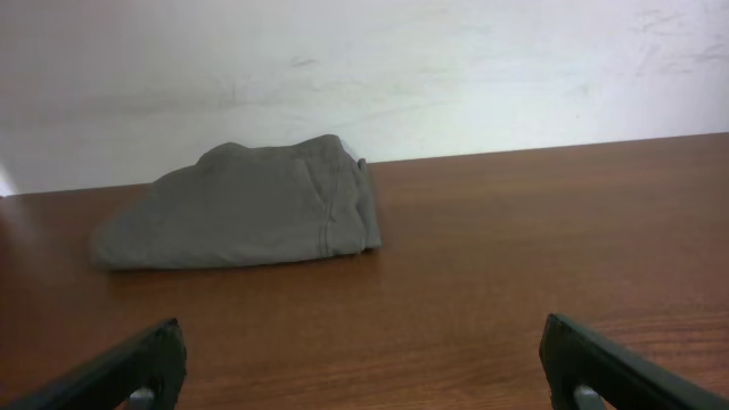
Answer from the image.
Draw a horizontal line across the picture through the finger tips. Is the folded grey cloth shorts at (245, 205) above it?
yes
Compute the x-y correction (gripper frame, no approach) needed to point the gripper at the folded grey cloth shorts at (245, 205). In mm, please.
left: 150 and down: 130
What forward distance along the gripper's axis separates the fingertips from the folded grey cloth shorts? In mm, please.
344
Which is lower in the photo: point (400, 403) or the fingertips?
point (400, 403)
